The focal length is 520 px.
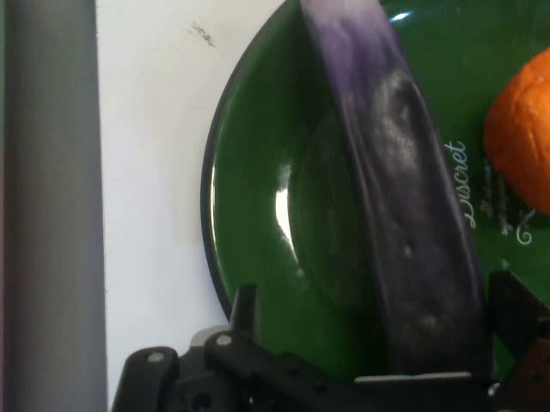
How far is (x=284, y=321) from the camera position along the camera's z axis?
0.740ft

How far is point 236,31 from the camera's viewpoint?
10.41 inches

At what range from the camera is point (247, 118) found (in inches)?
9.03

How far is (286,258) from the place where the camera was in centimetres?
23.4

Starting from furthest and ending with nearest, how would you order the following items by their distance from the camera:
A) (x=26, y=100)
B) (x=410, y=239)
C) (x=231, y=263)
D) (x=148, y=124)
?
(x=26, y=100) > (x=148, y=124) > (x=231, y=263) > (x=410, y=239)

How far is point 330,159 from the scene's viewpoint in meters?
0.239

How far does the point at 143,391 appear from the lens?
107 mm

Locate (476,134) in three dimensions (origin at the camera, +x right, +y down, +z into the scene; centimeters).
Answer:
(8.7, -3.1, 22.8)

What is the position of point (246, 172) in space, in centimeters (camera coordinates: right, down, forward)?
(-1.3, -1.5, 23.1)

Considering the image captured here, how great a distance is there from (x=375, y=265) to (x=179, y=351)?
0.360 ft

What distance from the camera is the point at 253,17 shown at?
26.3 centimetres

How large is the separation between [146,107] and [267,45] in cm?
7.9

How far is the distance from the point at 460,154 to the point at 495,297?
0.075 m

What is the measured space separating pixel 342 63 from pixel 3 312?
360 mm

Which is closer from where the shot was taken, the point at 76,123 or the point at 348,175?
the point at 348,175

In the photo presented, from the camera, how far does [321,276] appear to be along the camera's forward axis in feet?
0.766

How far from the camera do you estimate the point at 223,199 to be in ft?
0.735

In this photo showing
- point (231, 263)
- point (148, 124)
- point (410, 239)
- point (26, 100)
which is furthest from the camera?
point (26, 100)

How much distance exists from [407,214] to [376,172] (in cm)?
1.9

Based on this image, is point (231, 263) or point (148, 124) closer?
point (231, 263)

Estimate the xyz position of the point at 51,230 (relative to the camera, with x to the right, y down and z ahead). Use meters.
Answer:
(-0.202, 0.023, 0.472)

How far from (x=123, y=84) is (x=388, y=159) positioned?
0.154m

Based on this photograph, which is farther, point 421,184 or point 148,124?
point 148,124
